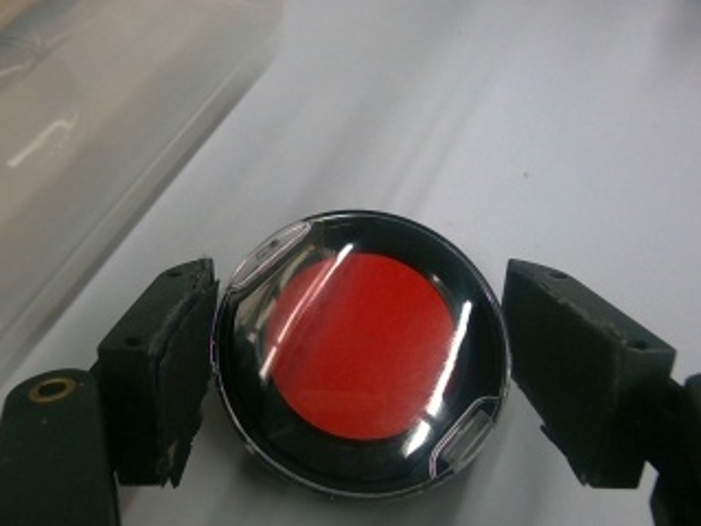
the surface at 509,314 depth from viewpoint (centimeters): 9.8
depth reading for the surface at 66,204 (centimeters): 12.9
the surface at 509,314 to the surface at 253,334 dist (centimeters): 5.1
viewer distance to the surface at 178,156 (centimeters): 14.1
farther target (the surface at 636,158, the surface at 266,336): surface at 636,158
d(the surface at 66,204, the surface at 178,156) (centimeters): 3.4
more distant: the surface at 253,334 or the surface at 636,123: surface at 636,123
